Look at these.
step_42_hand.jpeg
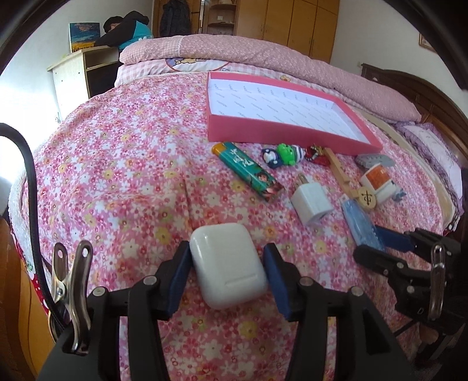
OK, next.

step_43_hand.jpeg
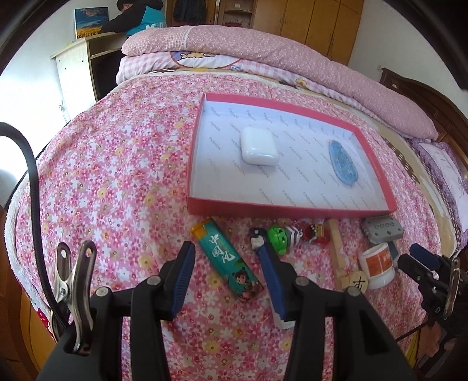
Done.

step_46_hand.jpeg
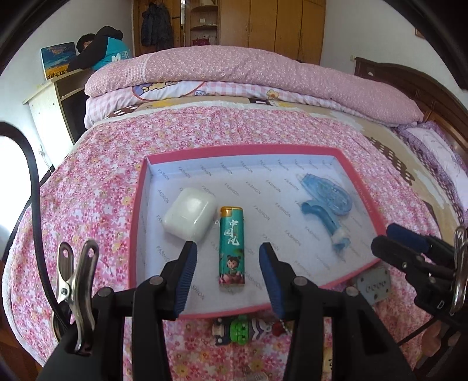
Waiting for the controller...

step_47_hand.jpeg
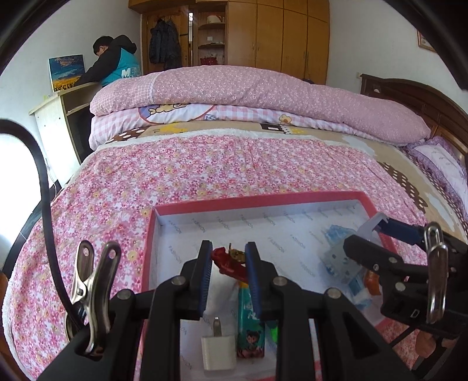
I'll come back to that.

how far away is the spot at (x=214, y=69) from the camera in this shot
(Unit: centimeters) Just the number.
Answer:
56
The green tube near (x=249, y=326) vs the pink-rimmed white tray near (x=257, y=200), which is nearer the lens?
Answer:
green tube
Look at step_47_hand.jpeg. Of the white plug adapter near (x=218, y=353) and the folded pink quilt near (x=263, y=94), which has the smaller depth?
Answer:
white plug adapter
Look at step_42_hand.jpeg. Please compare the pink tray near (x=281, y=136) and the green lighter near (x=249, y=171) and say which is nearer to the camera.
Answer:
green lighter
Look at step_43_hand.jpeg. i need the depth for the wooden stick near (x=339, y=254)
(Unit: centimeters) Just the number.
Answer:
15
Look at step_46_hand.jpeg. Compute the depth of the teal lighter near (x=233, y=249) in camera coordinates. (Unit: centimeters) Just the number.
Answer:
16
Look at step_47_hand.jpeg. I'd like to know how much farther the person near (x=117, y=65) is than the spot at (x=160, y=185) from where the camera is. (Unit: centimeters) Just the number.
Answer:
59
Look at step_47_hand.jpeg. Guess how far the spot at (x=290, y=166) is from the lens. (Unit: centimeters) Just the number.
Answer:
35
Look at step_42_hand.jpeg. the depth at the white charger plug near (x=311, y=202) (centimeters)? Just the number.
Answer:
13
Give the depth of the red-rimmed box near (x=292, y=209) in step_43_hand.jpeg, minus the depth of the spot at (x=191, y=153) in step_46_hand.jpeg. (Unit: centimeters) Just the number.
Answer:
-6
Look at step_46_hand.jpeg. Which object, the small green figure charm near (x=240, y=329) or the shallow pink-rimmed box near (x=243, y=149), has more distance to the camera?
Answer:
shallow pink-rimmed box
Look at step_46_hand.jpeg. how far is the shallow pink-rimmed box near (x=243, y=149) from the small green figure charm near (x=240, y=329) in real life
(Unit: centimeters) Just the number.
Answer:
19
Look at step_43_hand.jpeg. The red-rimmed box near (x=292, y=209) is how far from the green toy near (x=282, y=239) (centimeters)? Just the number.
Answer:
3
